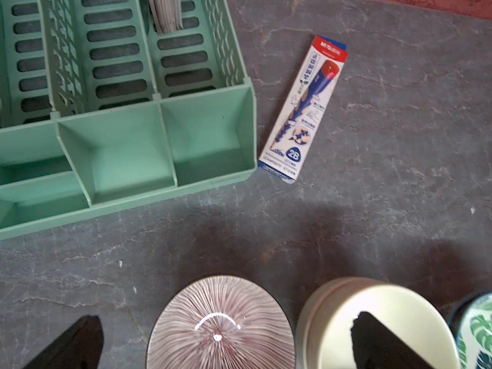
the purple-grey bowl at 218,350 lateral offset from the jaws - left: 6mm
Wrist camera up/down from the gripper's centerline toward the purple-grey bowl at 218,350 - down
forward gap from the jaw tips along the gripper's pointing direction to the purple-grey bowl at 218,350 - 83mm
